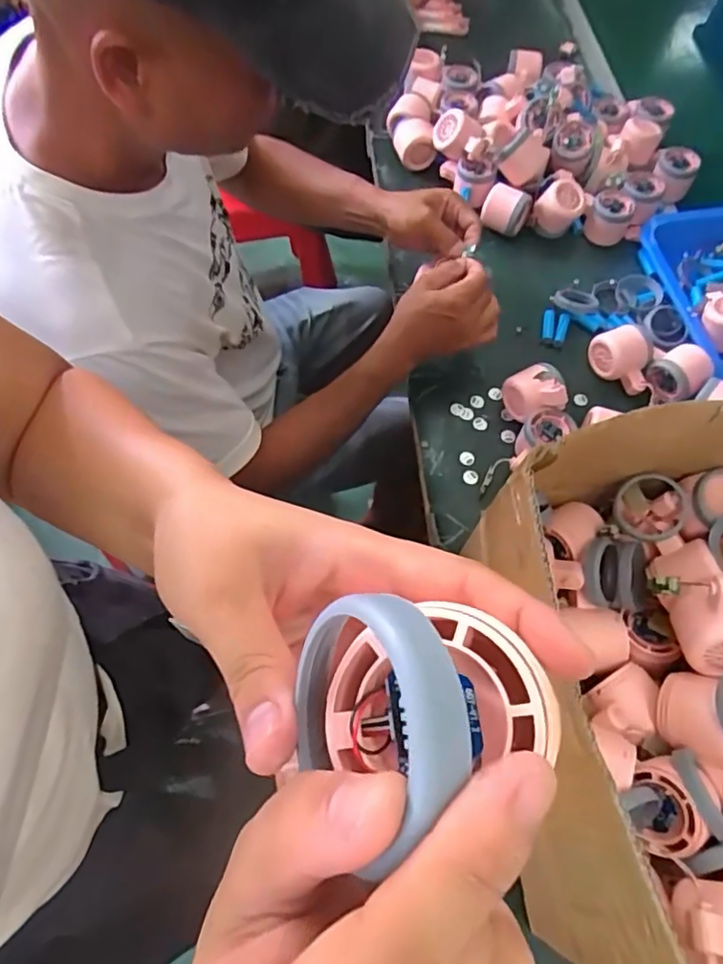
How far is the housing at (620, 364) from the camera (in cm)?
72.3
